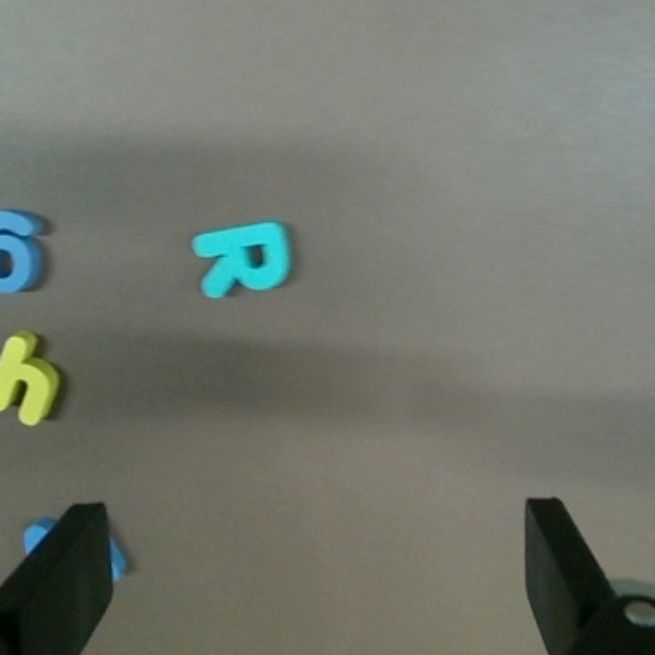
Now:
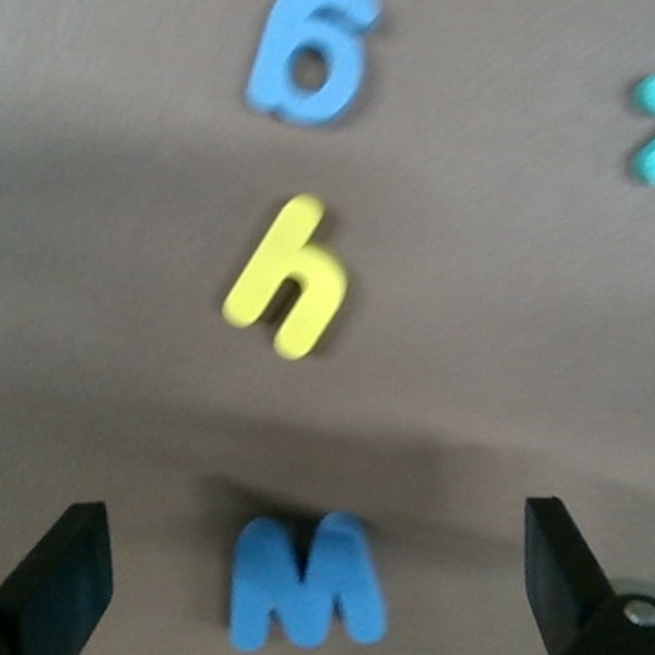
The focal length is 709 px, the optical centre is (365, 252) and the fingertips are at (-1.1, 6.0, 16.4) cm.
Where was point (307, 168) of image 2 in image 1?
[19, 317]
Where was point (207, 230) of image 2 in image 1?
out of view
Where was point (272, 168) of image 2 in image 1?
out of view
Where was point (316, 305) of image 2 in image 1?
[36, 393]
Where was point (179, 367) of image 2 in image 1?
out of view
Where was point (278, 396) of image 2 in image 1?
[29, 446]
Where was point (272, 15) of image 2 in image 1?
out of view
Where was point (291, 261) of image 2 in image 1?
[17, 371]
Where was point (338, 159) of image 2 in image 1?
[36, 308]
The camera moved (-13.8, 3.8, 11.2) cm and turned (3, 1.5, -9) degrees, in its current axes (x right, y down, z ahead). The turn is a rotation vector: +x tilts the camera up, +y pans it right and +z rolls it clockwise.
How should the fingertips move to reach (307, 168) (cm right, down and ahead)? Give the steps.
Match in image 1: (19, 317)
Lens distortion: small
Corrected for the turn = (19, 317) rotated by (-3, -1.5, 9) degrees = (-15, 298)
Disparity in x = -15 - 307 = -322 px
Pixels from centre = -15 - 365 = -380 px
Depth = (focal length * move right - pixels from centre * move ahead) / disparity = (709 * (-13.8) - (-380) * 11.2) / (-322) = (-9784.2 - (-4256)) / (-322) = -5528.2 / (-322) = 17.2 cm
Right of the camera = (x - centre x) * depth / focal length = (307 - 365) * 17.2 / 709 = -1.4 cm
Down from the camera = (y - centre y) * depth / focal length = (168 - 252) * 17.2 / 709 = -2.0 cm
From the fingertips = (right, down, depth) - fingertips = (-1.4, -2.0, 17.2) - (-1.1, 6.0, 16.4) = (-0.3, -8.0, 0.8) cm
Between the fingers? no
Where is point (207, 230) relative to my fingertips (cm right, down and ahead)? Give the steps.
Match in image 1: out of view, so can't triangulate
Depth ≈ 17.3 cm
Right of the camera = (x - centre x) * depth / focal length = (207 - 365) * 17.3 / 709 = -3.9 cm
Down from the camera = (y - centre y) * depth / focal length = (230 - 252) * 17.3 / 709 = -0.5 cm
From the fingertips = (right, down, depth) - fingertips = (-3.9, -0.5, 17.3) - (-1.1, 6.0, 16.4) = (-2.8, -6.5, 0.9) cm
Between the fingers? no
